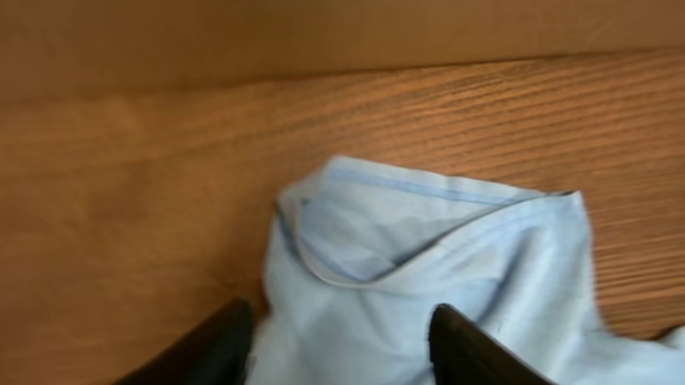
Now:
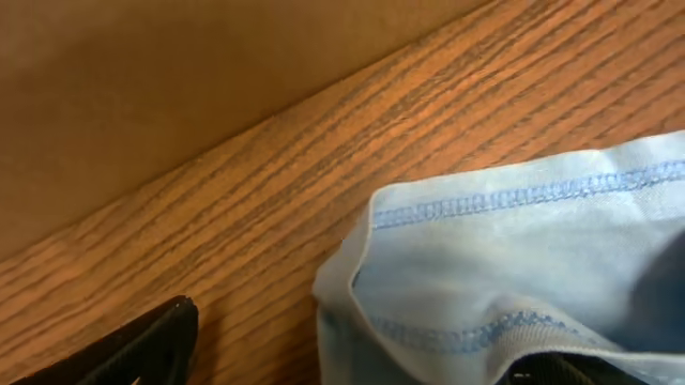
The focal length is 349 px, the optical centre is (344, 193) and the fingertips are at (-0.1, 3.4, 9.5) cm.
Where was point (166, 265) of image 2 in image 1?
[197, 143]
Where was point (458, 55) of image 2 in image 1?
[408, 90]
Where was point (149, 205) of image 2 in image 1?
[195, 103]
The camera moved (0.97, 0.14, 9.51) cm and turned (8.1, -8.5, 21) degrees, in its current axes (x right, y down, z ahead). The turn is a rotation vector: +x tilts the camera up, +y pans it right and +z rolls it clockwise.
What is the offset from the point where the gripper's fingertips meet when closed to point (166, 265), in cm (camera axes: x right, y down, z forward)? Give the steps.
Same point in image 1: (197, 143)
Lens distortion: small
Without the rotation = (197, 143) rotated by (-8.1, 8.5, -21) degrees = (255, 237)
Parallax in x = 255 - 166 = 89 px
Pixels from centre = 255 - 344 = -89 px
Depth = (focal length * move right - pixels from centre * move ahead) / parallax = (349 * 0.97 - (-89) * 9.51) / 89 = (338.53 - (-846.39)) / 89 = 1184.92 / 89 = 13.3 cm
Right of the camera = (x - centre x) * depth / focal length = (166 - 344) * 13.3 / 349 = -6.8 cm
Down from the camera = (y - centre y) * depth / focal length = (265 - 193) * 13.3 / 349 = 2.7 cm
Offset = (right, down, depth) - fingertips = (-6.8, 2.7, 13.3) - (-0.1, 3.4, 9.5) = (-6.7, -0.7, 3.8) cm
Between the fingers? no
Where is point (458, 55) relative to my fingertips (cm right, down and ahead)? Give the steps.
Same point in image 1: (408, 90)
Lens distortion: small
Without the rotation = (408, 90) rotated by (-8.1, 8.5, -21) degrees = (426, 113)
Parallax in y = 113 - 55 = 58 px
Pixels from centre = 113 - 193 = -80 px
Depth = (focal length * move down - pixels from centre * move ahead) / parallax = (349 * 0.14 - (-80) * 9.51) / 58 = (48.86 - (-760.8)) / 58 = 809.66 / 58 = 14.0 cm
Right of the camera = (x - centre x) * depth / focal length = (458 - 344) * 14.0 / 349 = 4.6 cm
Down from the camera = (y - centre y) * depth / focal length = (55 - 193) * 14.0 / 349 = -5.5 cm
Offset = (right, down, depth) - fingertips = (4.6, -5.5, 14.0) - (-0.1, 3.4, 9.5) = (4.7, -8.9, 4.5) cm
Between the fingers? no
